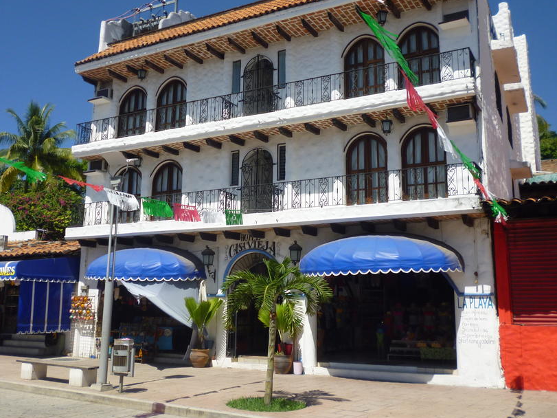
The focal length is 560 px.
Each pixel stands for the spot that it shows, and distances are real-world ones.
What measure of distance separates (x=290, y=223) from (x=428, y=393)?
589cm

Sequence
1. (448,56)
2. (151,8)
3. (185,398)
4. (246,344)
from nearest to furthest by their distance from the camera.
(185,398) → (448,56) → (246,344) → (151,8)

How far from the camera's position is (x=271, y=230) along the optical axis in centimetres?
1727

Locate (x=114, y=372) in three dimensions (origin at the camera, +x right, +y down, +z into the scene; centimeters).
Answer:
(-349, 346, 1209)

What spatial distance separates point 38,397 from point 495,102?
1479 centimetres

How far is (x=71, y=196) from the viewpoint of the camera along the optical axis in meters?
33.2

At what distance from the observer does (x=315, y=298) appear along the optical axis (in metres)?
11.0

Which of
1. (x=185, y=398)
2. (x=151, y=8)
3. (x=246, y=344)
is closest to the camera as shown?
(x=185, y=398)

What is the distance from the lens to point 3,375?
14836 mm

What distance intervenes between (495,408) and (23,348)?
1706cm

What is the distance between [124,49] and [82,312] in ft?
31.2

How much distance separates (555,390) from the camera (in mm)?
12864

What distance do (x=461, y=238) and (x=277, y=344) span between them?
21.7 feet

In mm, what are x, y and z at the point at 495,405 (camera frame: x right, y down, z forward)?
(4277, 3859, 11212)

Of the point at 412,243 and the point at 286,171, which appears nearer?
the point at 412,243

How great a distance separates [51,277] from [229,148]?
7.70 meters

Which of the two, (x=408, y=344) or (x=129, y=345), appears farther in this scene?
(x=408, y=344)

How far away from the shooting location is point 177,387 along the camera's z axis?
43.4 feet

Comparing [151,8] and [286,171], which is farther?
[151,8]

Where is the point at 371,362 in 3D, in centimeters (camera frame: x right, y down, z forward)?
(261, 428, 1585)

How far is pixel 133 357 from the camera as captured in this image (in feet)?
40.3

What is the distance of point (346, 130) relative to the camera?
54.7 ft

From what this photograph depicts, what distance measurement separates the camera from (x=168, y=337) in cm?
1889
